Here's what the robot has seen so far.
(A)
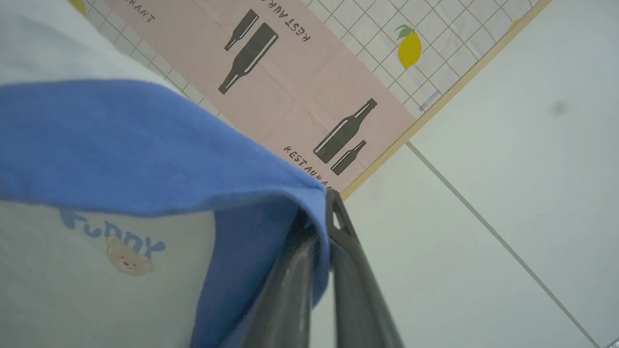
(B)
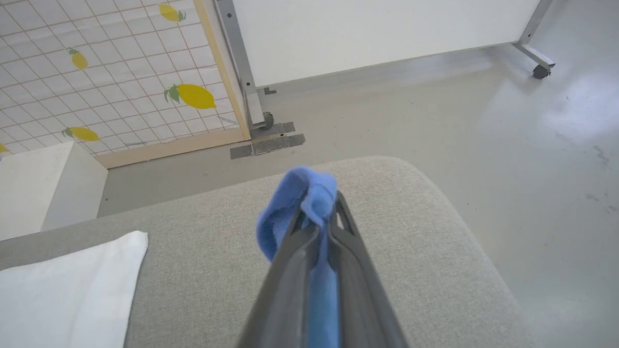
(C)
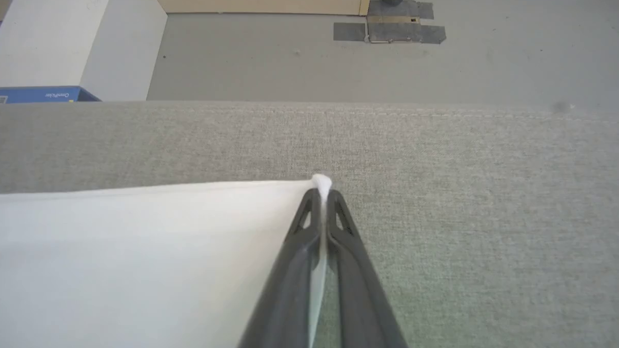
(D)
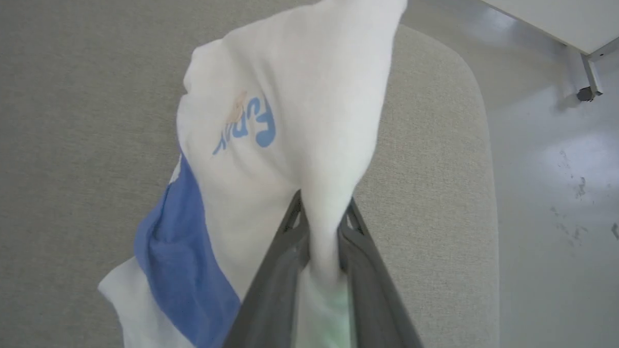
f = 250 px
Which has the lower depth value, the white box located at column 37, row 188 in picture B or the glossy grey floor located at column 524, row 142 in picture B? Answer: Closer: the white box
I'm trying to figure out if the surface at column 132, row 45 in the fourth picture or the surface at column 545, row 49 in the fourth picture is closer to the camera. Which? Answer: The surface at column 132, row 45 in the fourth picture.
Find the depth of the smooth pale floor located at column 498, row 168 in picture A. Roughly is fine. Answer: Roughly 560 millimetres from the viewpoint.
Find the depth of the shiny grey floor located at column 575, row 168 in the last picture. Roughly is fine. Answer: Maybe 846 millimetres.
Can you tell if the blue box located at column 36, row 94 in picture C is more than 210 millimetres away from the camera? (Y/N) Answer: Y
